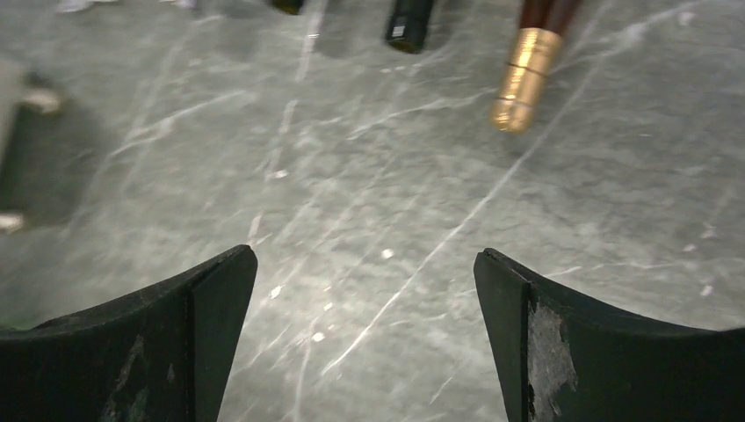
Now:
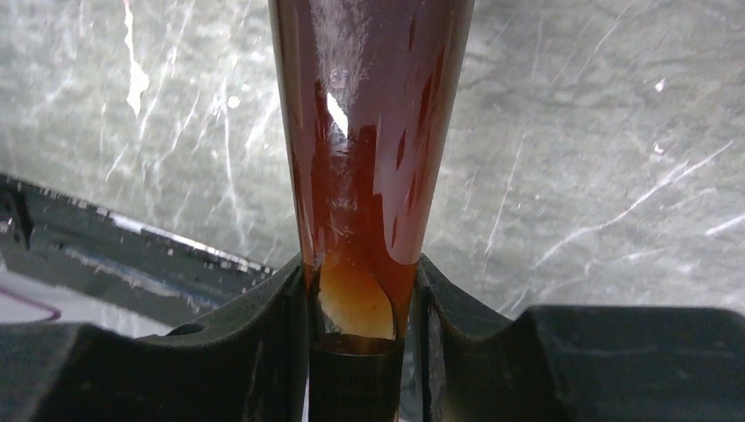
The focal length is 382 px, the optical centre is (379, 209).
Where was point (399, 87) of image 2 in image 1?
out of view
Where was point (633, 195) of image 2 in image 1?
out of view
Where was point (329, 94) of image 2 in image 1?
out of view
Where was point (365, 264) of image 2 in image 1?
moved
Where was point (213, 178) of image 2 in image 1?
[280, 397]
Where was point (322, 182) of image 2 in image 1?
out of view
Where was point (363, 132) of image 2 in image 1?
moved
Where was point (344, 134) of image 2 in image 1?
out of view
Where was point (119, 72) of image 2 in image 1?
hidden
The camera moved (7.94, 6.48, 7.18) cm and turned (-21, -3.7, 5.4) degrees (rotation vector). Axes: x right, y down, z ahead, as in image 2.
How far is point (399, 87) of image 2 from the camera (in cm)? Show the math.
In image 1: out of view, so can't triangulate
Depth by eye ≈ 10.4 cm
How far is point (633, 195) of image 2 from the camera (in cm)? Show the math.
In image 1: out of view, so can't triangulate
Depth by eye ≈ 23.3 cm
